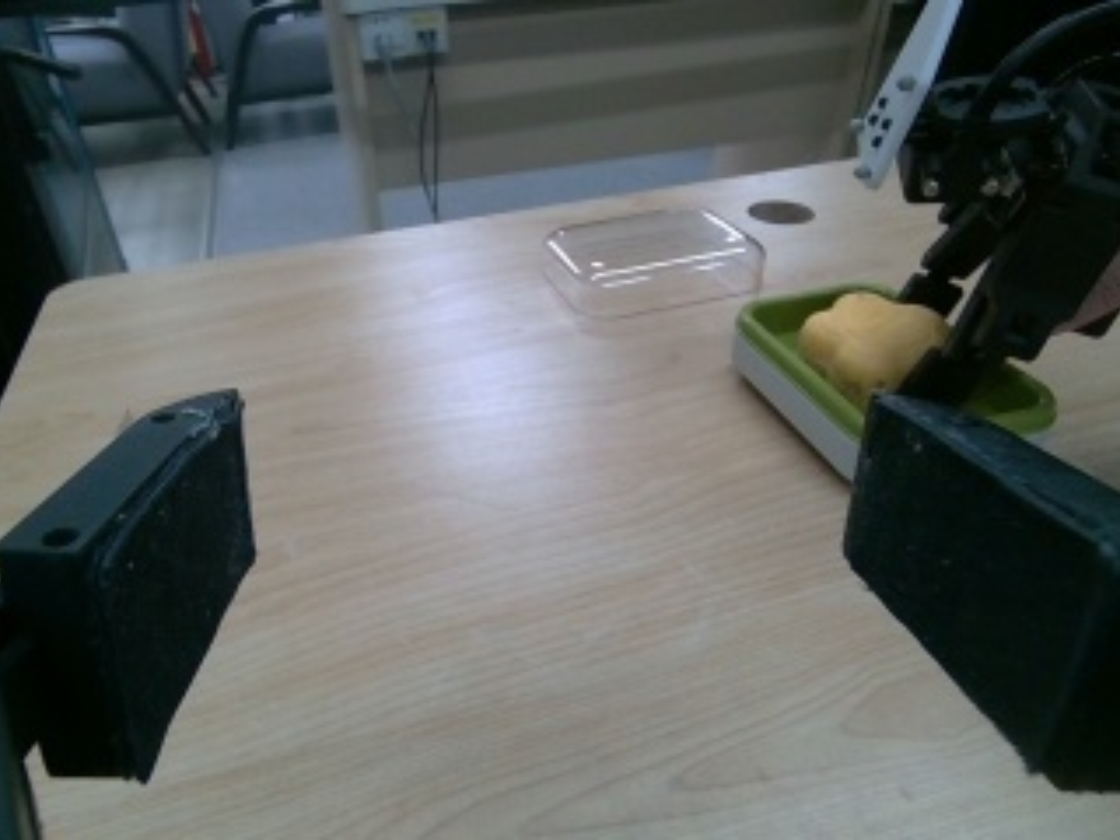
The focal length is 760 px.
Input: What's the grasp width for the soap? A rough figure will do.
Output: 5 centimeters.
